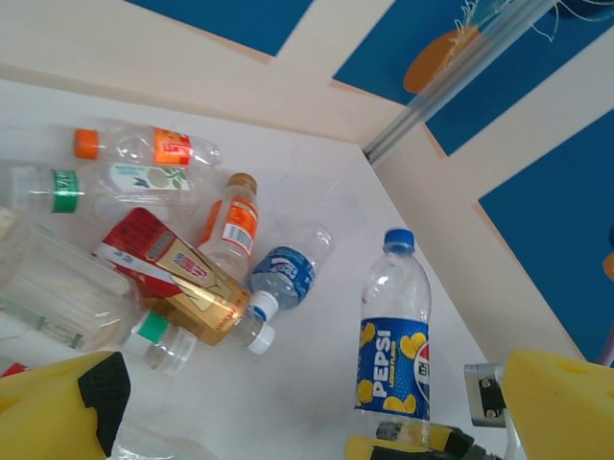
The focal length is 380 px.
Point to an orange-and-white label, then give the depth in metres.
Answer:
(228,230), 0.396 metres

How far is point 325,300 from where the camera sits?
0.519 meters

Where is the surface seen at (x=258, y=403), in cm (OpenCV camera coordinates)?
(-4.9, 17.5, 37.6)

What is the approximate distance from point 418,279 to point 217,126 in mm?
394

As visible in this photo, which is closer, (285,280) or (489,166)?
(285,280)

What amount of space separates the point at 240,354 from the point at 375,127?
610mm

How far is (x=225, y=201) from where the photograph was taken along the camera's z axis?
1.434ft

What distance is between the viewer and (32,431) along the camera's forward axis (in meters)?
0.064

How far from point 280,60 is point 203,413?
1.551 ft

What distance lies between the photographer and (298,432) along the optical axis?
0.386 metres

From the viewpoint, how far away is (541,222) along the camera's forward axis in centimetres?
67.8

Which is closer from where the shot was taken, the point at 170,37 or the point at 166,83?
the point at 170,37

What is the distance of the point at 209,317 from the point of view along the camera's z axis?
336mm

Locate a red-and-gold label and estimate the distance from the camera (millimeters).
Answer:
(163, 273), 323 millimeters

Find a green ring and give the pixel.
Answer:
(152,326)

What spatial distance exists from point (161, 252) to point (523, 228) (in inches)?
25.41

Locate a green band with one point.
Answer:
(65, 192)

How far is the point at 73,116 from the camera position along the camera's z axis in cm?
43.0

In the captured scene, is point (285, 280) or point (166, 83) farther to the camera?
point (166, 83)

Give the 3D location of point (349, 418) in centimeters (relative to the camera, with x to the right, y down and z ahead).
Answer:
(4.9, 21.8, 43.3)

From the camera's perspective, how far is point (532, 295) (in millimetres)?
691
